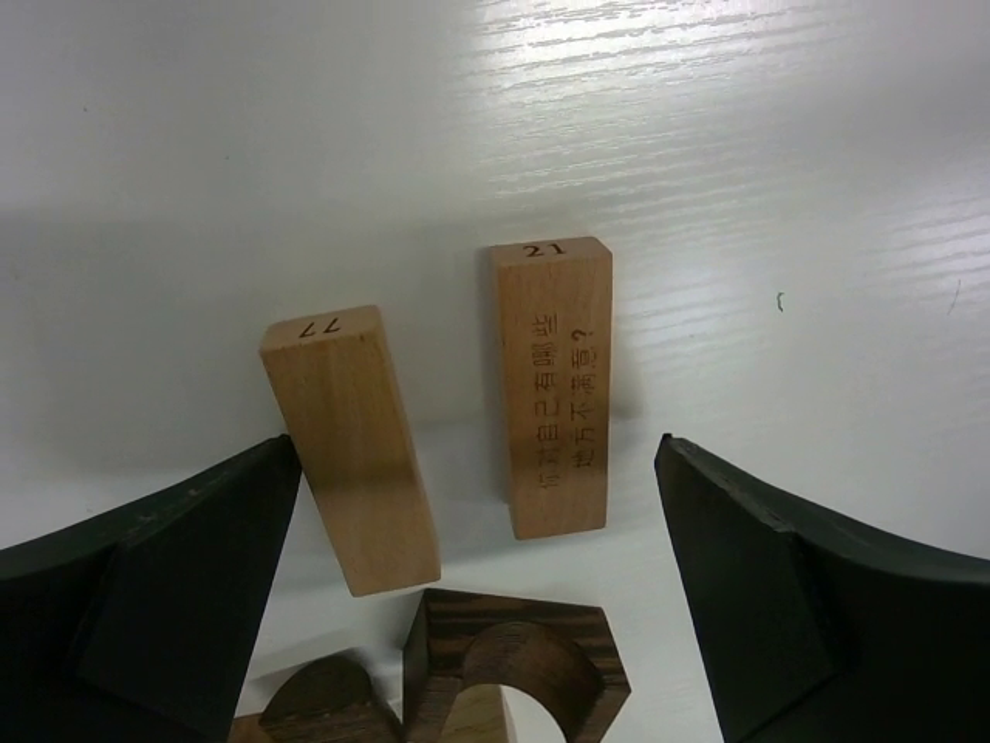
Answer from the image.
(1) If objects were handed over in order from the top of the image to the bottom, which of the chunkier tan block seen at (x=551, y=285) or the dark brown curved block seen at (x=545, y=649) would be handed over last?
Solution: the dark brown curved block
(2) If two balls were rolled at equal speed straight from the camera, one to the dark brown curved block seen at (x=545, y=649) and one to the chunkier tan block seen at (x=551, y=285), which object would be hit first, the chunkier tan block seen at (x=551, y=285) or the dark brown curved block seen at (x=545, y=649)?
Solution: the chunkier tan block
